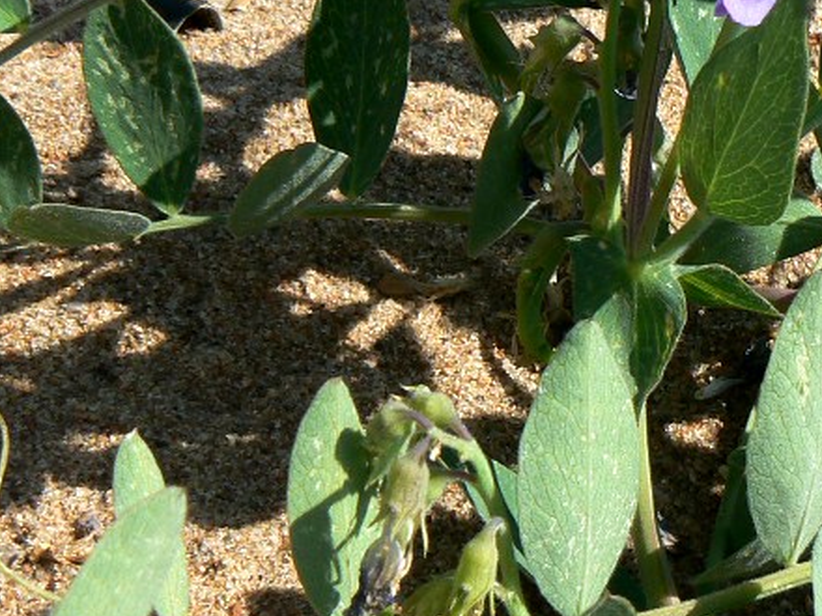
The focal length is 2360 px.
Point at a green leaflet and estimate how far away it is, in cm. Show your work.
Location: (580, 471)
Edge pixels: (566, 615), (591, 322)
Span in the image = sqrt((591 - 566)^2 + (615 - 322)^2) = 294 px
Physical span: about 3.8 cm
Depth = focal length * physical span / span in the image = 2360 * 3.8 / 294 = 30.5 cm
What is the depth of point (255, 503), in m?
0.378
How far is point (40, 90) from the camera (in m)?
0.438
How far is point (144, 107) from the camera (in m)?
0.360
